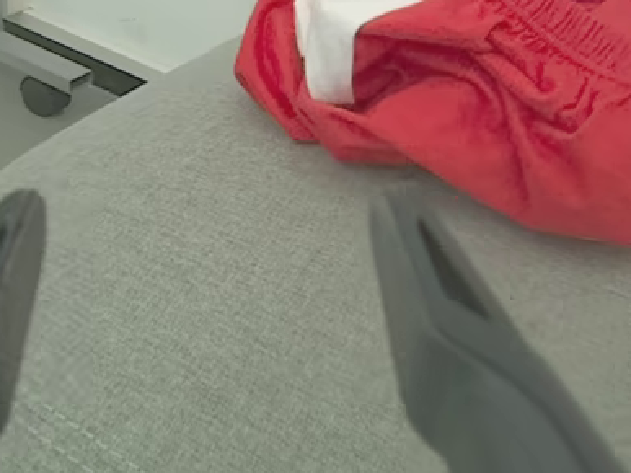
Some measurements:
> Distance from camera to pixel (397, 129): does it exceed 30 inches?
no
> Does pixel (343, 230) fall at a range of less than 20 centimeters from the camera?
no
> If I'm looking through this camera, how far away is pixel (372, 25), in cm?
29.3 centimeters
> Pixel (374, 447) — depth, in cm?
25.1 centimeters
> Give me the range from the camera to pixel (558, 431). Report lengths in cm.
7.5 centimeters
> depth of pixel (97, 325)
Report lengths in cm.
27.6 centimeters
